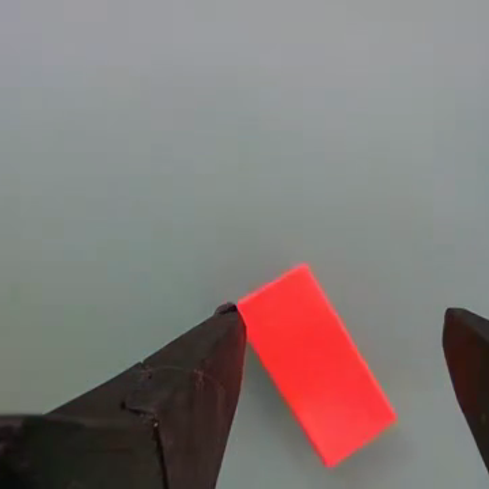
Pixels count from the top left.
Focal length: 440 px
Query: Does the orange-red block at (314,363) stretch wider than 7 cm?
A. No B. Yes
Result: A
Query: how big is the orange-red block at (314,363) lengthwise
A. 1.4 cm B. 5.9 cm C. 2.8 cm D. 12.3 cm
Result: B
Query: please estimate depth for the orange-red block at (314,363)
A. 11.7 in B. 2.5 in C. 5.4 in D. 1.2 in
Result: C
